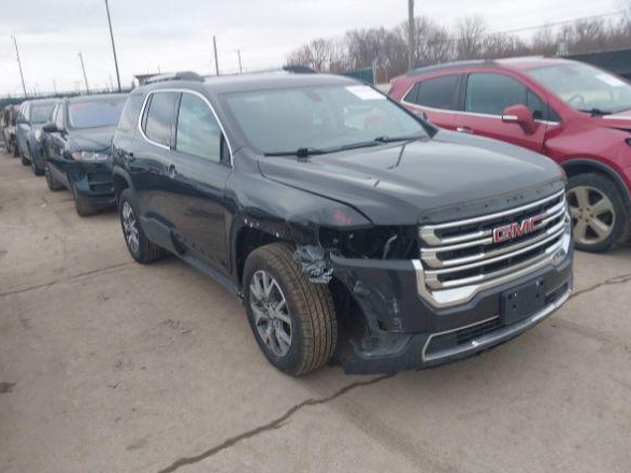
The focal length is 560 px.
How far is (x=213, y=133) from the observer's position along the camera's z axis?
155 inches

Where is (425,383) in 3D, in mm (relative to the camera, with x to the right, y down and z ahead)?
(657, 879, 3343)

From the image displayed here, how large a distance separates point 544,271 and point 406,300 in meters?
0.90

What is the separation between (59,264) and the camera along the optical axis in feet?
20.4

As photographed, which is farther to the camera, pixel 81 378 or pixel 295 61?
pixel 295 61

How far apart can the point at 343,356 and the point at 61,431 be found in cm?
172

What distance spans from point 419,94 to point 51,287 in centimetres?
477

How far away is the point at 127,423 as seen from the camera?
3.17 m

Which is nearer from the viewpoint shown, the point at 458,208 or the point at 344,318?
the point at 458,208

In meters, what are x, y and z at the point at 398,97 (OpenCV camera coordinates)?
(1.08, -1.81, 7.23)

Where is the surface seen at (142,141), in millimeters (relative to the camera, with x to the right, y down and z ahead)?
(-1590, -875, 5136)

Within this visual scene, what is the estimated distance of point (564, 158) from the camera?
209 inches

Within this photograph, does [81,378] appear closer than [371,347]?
No

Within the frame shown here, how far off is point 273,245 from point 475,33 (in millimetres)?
53791

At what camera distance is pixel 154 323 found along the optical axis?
4470 millimetres

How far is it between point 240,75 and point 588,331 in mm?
3325

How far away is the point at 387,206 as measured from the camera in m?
2.74

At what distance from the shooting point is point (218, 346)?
3.99m

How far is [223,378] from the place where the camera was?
3.56 m

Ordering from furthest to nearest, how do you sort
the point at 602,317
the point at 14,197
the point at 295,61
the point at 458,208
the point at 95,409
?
the point at 295,61, the point at 14,197, the point at 602,317, the point at 95,409, the point at 458,208

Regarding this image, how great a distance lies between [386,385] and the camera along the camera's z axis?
11.0ft

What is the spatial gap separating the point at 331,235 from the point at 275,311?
2.34ft

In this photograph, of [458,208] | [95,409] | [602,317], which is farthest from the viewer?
[602,317]
